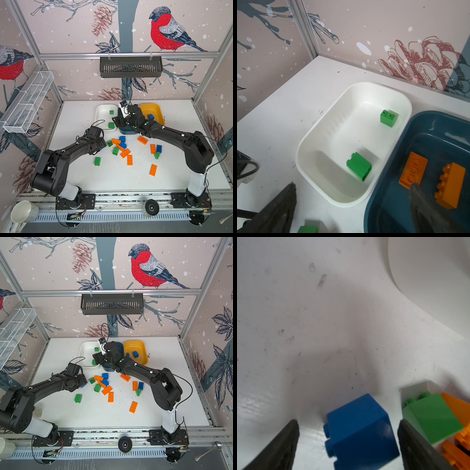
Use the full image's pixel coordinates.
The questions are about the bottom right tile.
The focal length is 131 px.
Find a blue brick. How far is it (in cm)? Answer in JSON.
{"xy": [360, 430], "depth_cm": 8.0}
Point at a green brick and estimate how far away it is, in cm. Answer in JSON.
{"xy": [432, 418], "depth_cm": 10.6}
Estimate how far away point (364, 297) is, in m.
0.103
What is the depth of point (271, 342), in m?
0.091
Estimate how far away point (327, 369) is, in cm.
10.2
